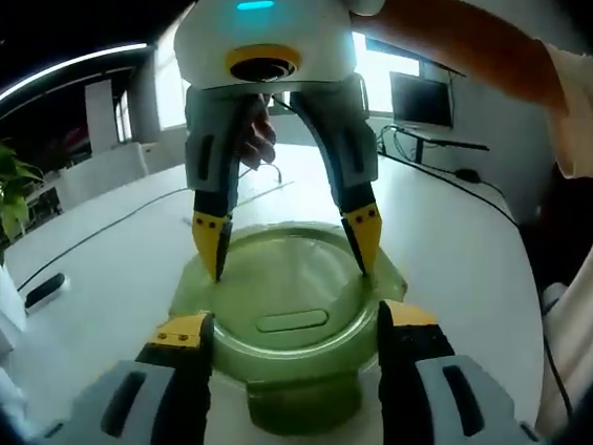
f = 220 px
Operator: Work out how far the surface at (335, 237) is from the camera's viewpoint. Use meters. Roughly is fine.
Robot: It's roughly 0.20 meters from the lens.
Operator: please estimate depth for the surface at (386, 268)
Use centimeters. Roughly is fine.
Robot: I'd say 16 centimeters.
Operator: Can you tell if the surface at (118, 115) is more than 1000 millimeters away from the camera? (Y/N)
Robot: Y
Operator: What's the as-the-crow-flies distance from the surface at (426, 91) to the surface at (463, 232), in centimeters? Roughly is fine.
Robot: Approximately 77 centimeters.
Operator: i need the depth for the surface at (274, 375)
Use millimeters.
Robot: Estimated at 88 millimeters.
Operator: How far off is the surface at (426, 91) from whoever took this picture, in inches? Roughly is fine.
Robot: The camera is 29 inches from the surface at (426, 91).
